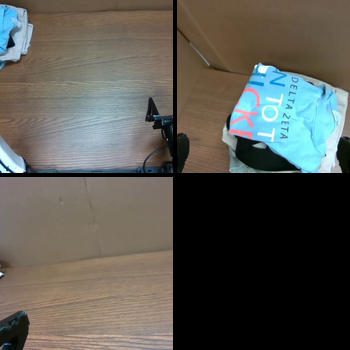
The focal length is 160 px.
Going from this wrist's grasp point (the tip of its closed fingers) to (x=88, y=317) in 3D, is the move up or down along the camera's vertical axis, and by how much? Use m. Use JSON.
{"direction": "down", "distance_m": 0.090}

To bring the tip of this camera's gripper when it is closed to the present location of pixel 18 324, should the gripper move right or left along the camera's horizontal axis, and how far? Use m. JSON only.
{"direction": "left", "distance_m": 0.045}

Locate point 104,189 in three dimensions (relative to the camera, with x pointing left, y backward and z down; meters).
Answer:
(-0.061, -0.525, -0.251)

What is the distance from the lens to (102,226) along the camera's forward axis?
590 mm

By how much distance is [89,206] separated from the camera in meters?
0.561

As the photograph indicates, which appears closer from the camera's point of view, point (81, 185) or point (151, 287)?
point (151, 287)

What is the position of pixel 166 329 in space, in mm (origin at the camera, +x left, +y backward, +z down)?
(-152, -281, 125)

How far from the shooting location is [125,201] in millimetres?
531

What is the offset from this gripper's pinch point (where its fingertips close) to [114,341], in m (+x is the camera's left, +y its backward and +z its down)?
(-0.043, -0.194, 0.111)

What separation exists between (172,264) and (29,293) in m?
0.468

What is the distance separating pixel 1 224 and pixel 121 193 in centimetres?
48.8

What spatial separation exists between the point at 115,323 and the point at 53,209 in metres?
0.458

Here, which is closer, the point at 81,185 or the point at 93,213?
the point at 81,185

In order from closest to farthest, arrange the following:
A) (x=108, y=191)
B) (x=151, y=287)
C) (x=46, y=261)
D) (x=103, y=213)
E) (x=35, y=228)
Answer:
(x=151, y=287), (x=108, y=191), (x=103, y=213), (x=35, y=228), (x=46, y=261)

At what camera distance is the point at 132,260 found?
1.849 feet

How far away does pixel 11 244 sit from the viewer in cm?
70.0

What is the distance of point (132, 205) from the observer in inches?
20.96

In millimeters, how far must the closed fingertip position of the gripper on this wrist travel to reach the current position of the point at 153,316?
271

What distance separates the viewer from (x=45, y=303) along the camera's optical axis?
448mm

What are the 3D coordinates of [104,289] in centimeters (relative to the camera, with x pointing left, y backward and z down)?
(-5.2, -44.4, 7.4)

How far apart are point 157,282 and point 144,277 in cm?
4.5

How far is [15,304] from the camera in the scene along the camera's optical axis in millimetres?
475

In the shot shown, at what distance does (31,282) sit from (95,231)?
304 mm

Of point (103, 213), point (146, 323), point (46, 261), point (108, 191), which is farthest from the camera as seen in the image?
point (46, 261)

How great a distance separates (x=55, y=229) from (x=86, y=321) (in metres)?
0.403

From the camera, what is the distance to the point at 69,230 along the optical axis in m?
0.619
